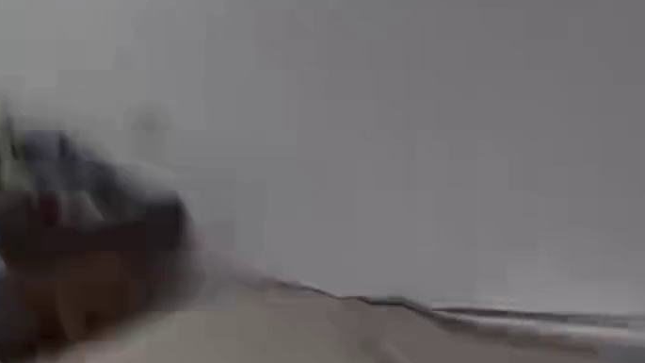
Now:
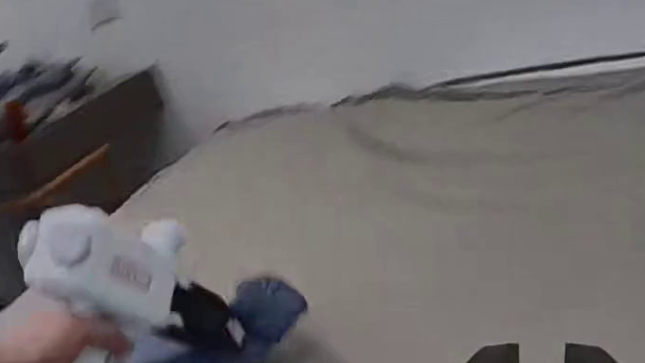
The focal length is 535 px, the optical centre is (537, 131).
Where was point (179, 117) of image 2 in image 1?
[196, 262]
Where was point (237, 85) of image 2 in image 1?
[257, 251]
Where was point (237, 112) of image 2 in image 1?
[248, 272]
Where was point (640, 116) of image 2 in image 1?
out of view
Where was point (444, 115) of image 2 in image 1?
[453, 347]
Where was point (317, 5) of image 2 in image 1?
[353, 208]
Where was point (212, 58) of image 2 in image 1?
[239, 218]
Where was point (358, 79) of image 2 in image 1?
[374, 284]
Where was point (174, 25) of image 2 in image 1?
[211, 175]
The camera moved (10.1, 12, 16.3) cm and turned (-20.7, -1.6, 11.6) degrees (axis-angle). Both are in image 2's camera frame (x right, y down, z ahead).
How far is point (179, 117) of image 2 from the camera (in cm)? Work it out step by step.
In image 1: (196, 262)
Lens distortion: too large to triangulate
Estimated depth: about 158.8 cm
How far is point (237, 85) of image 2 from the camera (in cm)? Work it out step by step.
In image 1: (257, 251)
Lens distortion: too large to triangulate
Estimated depth: about 149.9 cm
